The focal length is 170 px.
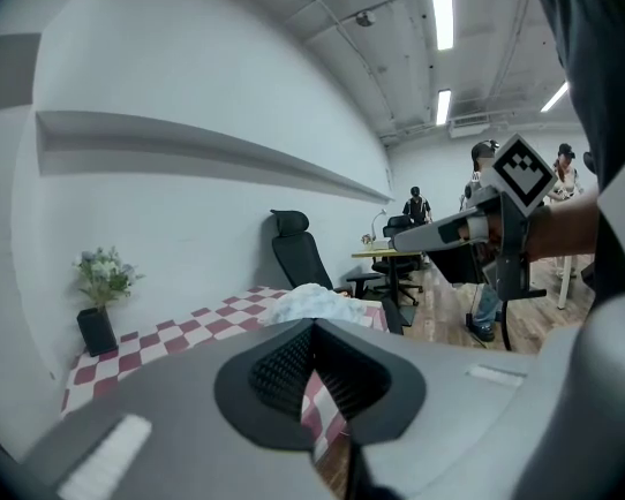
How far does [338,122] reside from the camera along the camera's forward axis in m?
1.635

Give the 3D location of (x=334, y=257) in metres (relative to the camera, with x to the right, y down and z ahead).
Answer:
(0.219, 0.075, 1.687)

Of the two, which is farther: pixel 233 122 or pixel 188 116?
pixel 233 122

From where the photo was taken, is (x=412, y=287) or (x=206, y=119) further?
(x=412, y=287)

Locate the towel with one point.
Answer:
(314, 302)

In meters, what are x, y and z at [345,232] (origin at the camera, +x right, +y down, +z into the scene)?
(0.367, -0.197, 1.908)

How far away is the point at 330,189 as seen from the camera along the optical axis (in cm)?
167.7

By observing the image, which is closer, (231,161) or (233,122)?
(233,122)

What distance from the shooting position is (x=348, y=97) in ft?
6.948

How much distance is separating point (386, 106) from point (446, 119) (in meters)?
1.576

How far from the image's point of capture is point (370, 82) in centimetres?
195.8

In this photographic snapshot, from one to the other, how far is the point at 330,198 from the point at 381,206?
2280 millimetres

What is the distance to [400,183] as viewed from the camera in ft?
13.736

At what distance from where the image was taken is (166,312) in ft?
1.812

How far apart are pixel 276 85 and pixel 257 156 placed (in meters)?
0.553

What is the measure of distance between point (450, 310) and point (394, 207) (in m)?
3.437

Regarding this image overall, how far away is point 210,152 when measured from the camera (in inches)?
27.59

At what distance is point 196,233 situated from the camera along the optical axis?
2.215 feet
